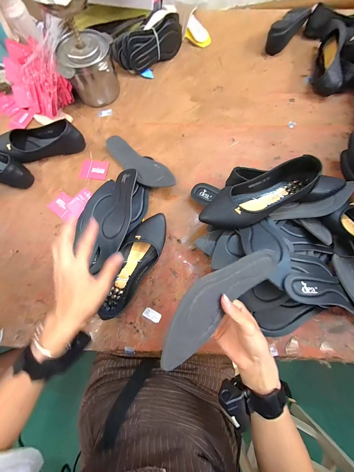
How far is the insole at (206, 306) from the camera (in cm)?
26.8
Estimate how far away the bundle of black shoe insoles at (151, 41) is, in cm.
58.1
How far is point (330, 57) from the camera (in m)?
0.536
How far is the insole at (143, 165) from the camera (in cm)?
49.8
